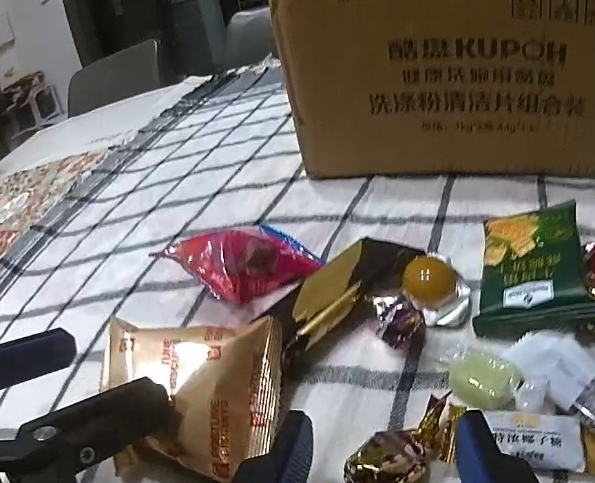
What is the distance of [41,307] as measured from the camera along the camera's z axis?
276 millimetres

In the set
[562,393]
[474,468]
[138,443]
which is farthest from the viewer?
[138,443]

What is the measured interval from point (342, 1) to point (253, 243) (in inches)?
5.72

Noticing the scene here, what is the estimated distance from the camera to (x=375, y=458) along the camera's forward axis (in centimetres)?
11.6

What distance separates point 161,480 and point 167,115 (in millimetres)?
554

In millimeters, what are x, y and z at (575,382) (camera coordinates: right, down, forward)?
(96, 48, 118)

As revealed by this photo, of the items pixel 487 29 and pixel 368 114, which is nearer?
pixel 487 29

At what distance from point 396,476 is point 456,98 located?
211 mm

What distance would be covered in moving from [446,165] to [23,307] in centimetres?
33.2

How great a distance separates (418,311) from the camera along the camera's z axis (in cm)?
16.2

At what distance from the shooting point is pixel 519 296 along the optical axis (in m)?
0.15

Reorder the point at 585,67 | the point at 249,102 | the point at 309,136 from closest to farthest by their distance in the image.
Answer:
1. the point at 585,67
2. the point at 309,136
3. the point at 249,102

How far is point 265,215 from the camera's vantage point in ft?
0.93

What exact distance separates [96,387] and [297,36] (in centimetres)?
22.5

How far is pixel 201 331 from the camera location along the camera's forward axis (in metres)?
0.16

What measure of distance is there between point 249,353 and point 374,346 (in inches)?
2.16

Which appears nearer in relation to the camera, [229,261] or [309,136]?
[229,261]

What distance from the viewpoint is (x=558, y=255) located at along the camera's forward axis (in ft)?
0.51

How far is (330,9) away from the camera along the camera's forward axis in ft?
0.72

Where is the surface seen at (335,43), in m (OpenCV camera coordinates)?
(0.017, -0.118, 0.233)

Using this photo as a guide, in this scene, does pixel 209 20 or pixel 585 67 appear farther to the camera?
pixel 209 20

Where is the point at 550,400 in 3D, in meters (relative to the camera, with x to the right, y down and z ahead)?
(0.089, 0.055, 0.124)

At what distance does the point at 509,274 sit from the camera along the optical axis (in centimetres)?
16.3
